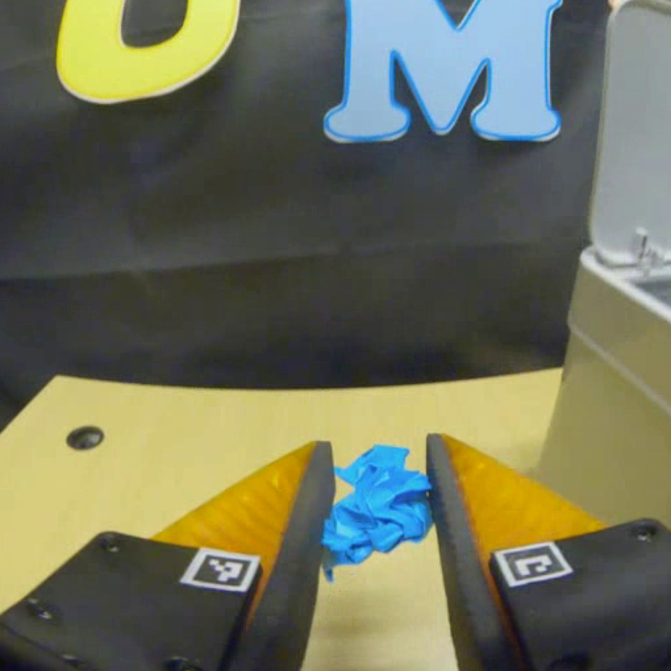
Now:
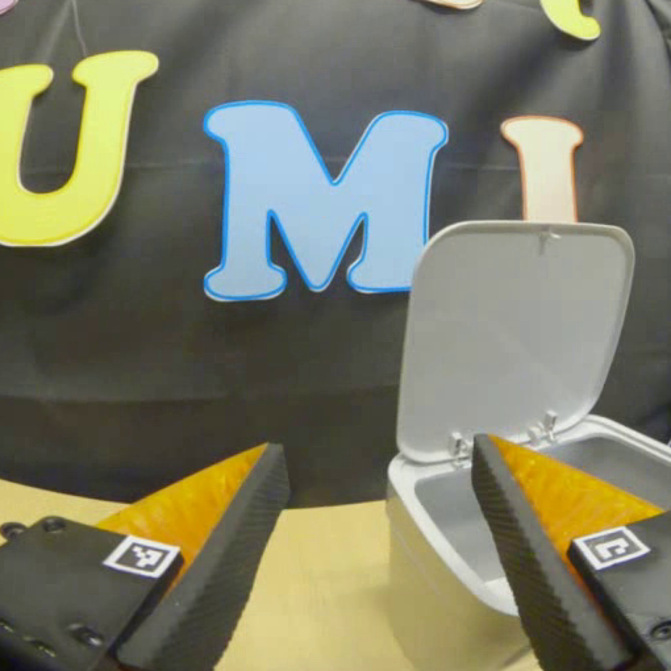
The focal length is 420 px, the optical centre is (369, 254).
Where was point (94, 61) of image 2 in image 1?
out of view
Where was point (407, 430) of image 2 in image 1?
[591, 226]
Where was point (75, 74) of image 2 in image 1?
out of view
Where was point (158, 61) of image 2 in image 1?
out of view
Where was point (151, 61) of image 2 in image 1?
out of view
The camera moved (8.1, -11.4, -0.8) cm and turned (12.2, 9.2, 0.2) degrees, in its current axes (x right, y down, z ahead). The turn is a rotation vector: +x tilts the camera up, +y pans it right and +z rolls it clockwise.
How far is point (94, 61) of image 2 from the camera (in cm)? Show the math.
Same point in image 1: out of view, so can't triangulate
Depth by eye ≈ 45.5 cm
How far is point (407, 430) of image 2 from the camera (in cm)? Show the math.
Same point in image 1: (591, 226)
Lens distortion: too large to triangulate
Depth by eye ≈ 28.8 cm
